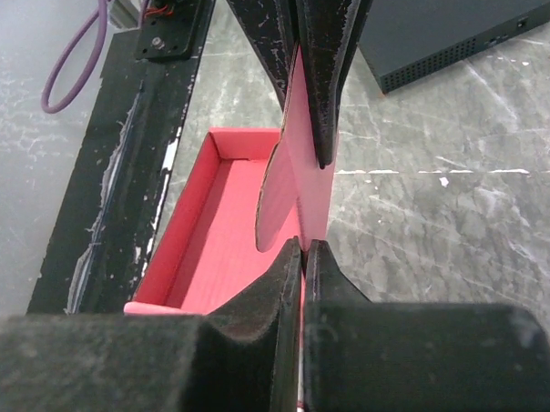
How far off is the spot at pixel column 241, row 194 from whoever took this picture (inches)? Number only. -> 9.7
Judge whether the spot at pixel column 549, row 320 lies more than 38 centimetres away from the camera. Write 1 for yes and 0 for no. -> 0
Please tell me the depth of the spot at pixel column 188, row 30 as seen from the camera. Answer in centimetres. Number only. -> 45.3
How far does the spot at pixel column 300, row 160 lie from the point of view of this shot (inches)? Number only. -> 5.0
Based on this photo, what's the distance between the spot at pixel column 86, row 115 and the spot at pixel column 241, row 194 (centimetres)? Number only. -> 30.8
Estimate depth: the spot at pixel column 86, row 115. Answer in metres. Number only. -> 0.469
